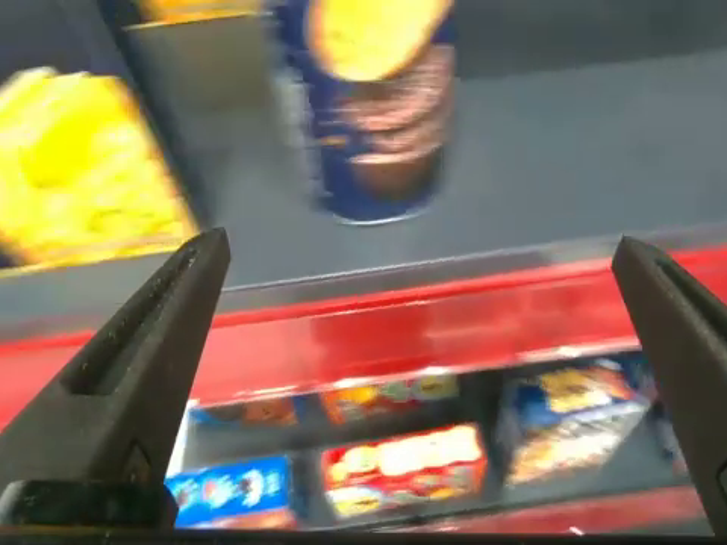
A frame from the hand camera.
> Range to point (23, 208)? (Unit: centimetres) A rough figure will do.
18 cm
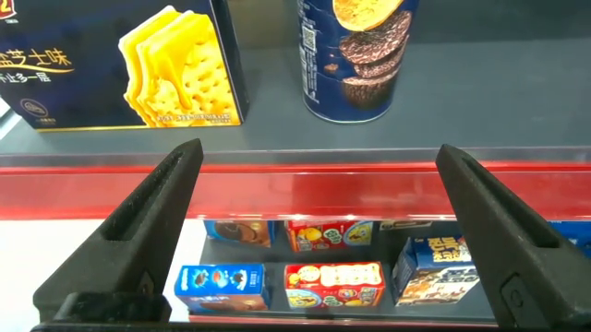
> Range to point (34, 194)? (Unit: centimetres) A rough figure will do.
21 cm
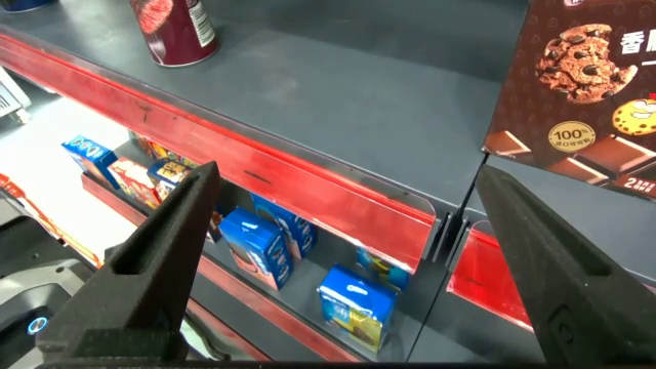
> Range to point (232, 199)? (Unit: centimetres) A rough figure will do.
64 cm
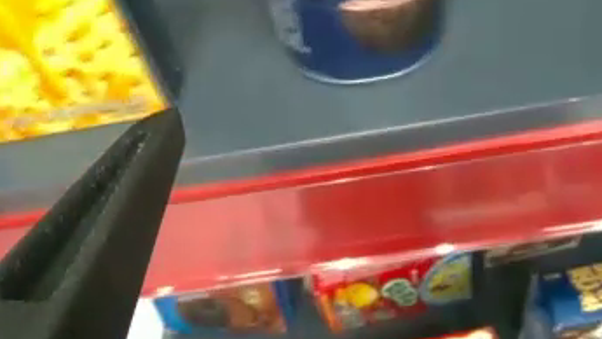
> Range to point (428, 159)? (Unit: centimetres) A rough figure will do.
19 cm
